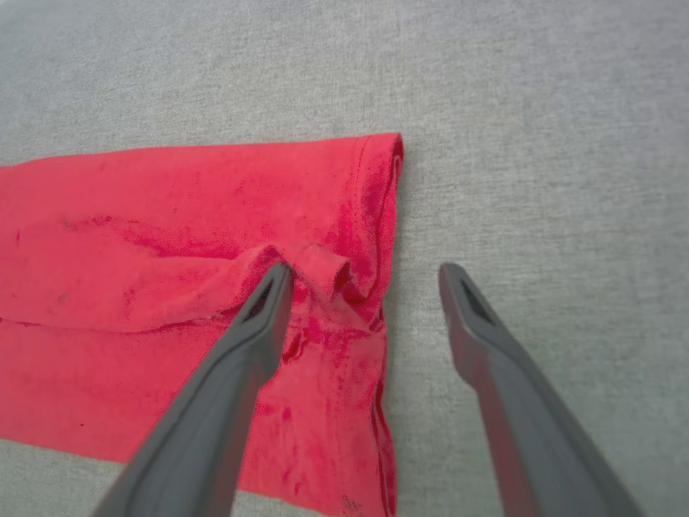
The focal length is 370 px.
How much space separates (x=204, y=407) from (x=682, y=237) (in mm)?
159

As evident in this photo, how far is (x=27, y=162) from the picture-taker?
0.709 feet

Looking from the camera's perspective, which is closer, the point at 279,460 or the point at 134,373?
the point at 279,460

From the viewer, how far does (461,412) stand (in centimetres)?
13.0

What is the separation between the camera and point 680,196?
0.409 feet

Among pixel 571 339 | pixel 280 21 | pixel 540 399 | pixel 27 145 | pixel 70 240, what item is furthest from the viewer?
pixel 27 145

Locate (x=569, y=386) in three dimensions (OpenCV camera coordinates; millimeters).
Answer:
(78, 44, 122)

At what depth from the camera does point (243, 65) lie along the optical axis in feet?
0.666

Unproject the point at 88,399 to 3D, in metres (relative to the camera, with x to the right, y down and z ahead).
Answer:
(-0.117, 0.065, 0.170)

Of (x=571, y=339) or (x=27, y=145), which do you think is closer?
(x=571, y=339)

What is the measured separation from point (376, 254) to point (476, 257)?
0.127 ft

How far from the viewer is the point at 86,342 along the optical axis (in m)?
0.176

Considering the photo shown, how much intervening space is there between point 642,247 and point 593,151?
4.2cm

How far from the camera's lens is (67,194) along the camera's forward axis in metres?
0.190

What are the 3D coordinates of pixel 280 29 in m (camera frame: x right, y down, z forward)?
(-0.036, -0.130, 0.206)

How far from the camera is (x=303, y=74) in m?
0.188

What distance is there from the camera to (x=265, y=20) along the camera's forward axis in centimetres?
21.2

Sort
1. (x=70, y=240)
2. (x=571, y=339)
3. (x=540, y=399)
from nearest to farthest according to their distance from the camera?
(x=540, y=399) → (x=571, y=339) → (x=70, y=240)

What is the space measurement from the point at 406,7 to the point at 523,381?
0.193m

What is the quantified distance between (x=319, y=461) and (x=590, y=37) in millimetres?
208

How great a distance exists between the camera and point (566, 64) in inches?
5.93

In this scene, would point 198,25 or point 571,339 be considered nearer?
point 571,339

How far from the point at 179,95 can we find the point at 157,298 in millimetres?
122
